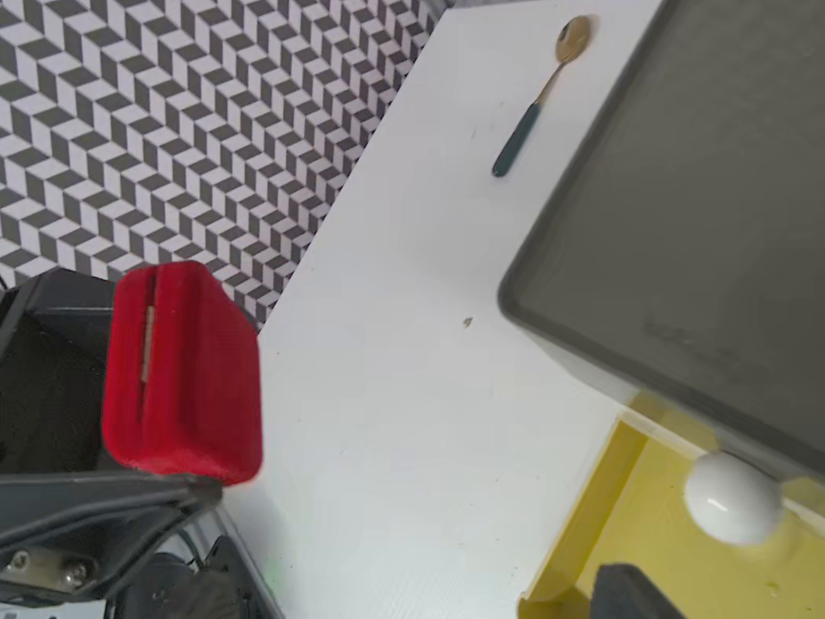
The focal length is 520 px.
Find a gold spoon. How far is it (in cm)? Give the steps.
Location: (576, 31)
Opposite edges: (505, 174), (586, 15)
Apparent span = sqrt((586 - 505)^2 + (174 - 15)^2) = 178 px
Physical span: about 18.7 cm
Distance = focal length * physical span / apparent span = 520 * 18.7 / 178 = 54.6 cm
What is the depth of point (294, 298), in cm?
68.5
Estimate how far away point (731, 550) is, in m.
0.305
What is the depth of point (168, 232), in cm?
67.5
